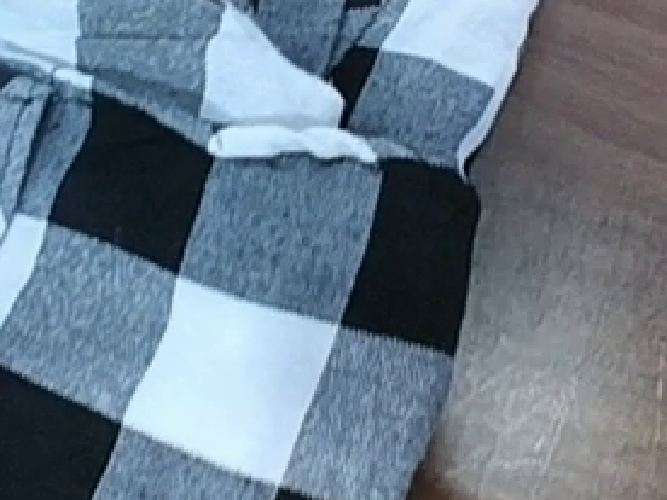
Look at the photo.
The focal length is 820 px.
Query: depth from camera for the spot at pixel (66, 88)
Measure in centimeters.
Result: About 20.0 centimeters
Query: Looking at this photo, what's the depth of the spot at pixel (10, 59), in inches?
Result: About 8.1 inches
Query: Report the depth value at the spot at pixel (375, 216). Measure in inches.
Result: About 7.0 inches
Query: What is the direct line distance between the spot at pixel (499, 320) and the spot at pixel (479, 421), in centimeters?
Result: About 2.6 centimeters
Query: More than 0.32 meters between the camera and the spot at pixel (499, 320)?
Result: No
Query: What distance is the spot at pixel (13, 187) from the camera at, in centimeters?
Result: About 19.7 centimeters
